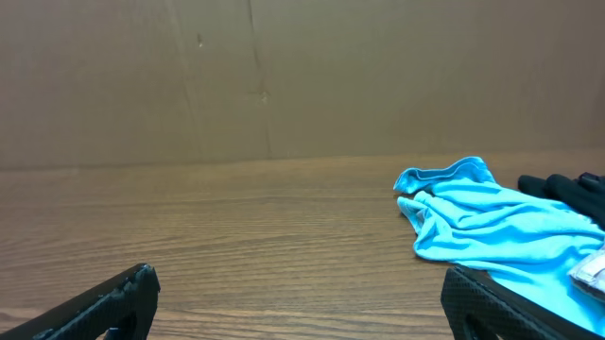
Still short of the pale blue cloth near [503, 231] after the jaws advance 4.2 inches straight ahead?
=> Yes.
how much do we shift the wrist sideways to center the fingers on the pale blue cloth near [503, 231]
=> Right: 9.1 inches.
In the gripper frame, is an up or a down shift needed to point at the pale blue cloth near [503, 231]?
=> Down.
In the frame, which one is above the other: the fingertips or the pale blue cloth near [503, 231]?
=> The pale blue cloth near [503, 231].
